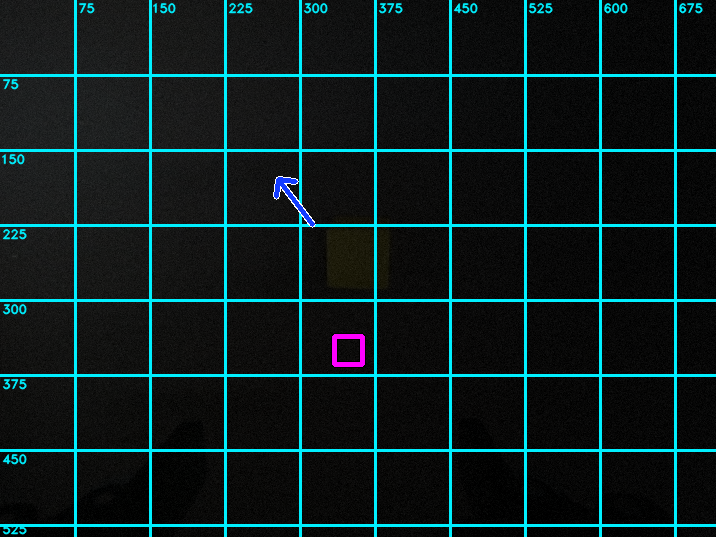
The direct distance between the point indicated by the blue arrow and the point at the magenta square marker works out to 0.18 m.
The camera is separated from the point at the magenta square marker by 0.43 m.
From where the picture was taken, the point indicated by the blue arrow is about 0.38 m away.
